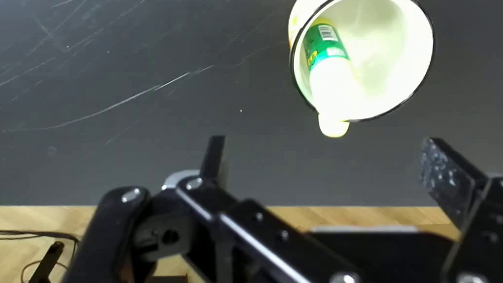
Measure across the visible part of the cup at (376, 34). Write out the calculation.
Real size ≈ 9.0 cm
Opposite edges: (292, 76), (424, 11)
Size in the image = sqrt((424 - 292)^2 + (76 - 11)^2) = 147 px
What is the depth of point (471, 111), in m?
0.358
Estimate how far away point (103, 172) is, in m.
0.393
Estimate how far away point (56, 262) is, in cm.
148.8
